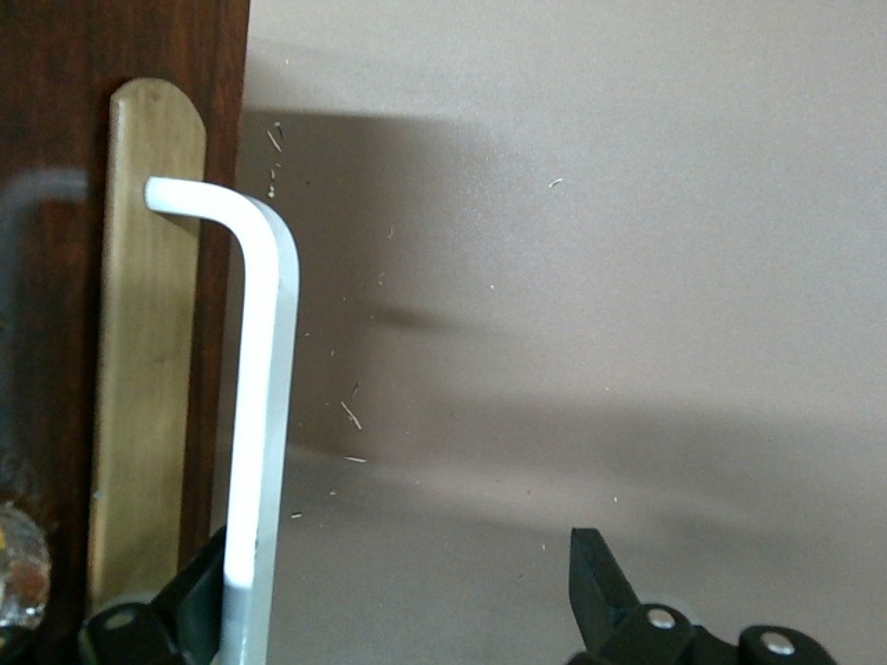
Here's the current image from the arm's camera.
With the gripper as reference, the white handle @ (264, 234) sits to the left.
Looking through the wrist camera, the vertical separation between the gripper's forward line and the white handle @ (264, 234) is 8.8 centimeters up.
